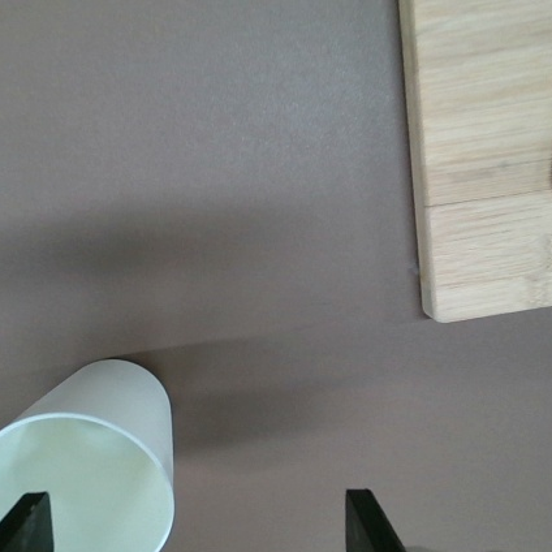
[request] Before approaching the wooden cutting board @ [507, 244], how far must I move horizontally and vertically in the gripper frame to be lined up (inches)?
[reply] Go 5.4 in right and 3.3 in up.
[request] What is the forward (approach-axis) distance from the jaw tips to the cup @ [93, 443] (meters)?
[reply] Approximately 0.091 m.
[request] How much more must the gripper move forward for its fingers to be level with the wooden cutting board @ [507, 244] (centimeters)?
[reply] The wooden cutting board @ [507, 244]: 7.2 cm.
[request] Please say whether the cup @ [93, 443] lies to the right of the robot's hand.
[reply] No
